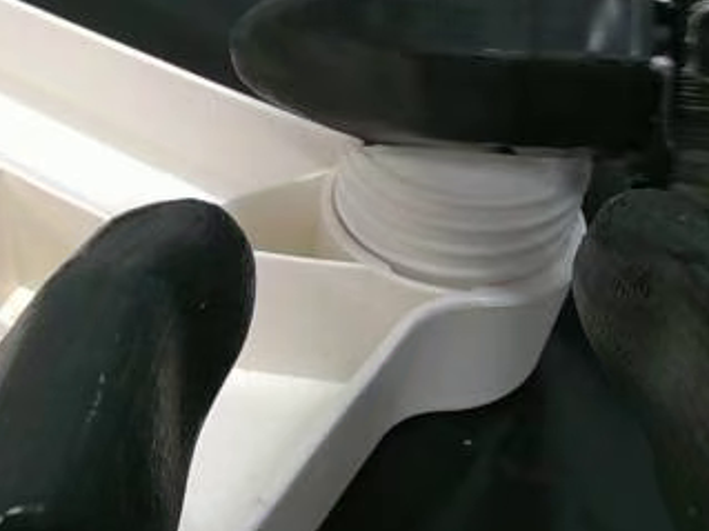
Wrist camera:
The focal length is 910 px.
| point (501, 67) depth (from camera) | 13 cm |
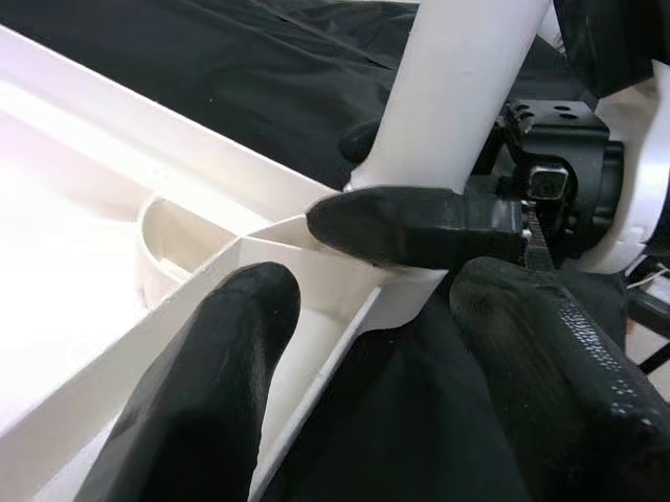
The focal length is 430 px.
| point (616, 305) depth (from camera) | 26 cm |
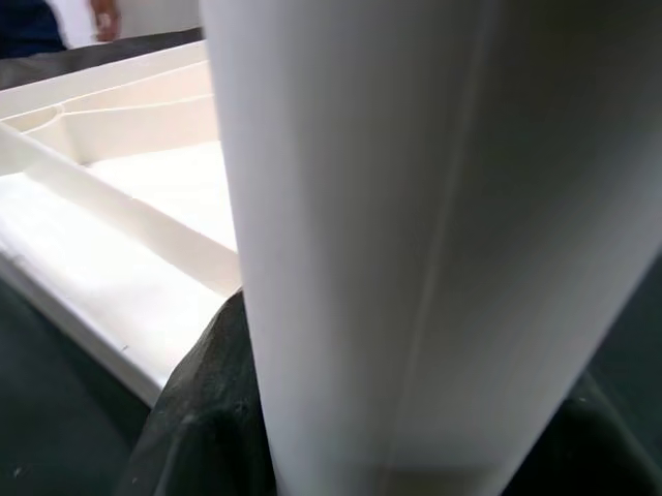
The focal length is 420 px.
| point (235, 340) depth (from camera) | 6 cm |
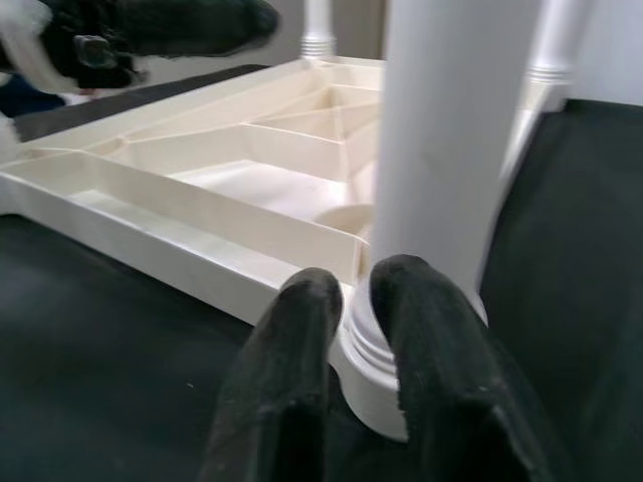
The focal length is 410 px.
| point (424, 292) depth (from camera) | 8 cm |
